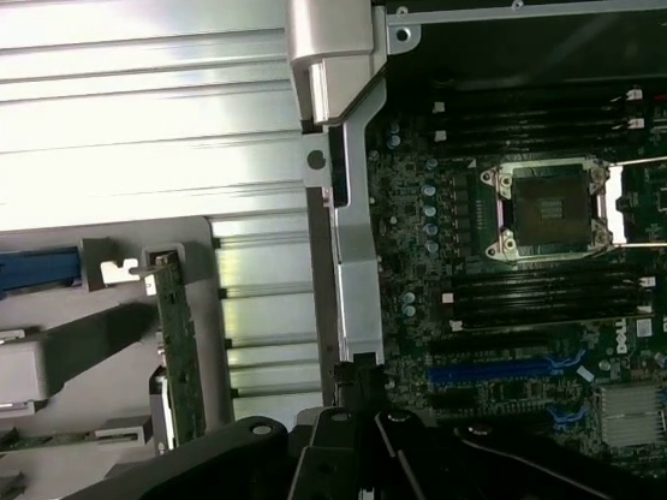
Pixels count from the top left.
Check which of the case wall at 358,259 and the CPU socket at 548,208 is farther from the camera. The CPU socket sits farther back.
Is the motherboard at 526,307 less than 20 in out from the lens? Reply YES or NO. YES
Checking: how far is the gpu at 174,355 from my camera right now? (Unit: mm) That's 298 mm.
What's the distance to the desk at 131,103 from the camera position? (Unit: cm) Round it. The depth is 36 cm.
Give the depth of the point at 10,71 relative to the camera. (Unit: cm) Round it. Approximately 36 cm.
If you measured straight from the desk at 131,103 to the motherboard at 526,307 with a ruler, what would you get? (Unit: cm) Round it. Straight line: 34 cm.
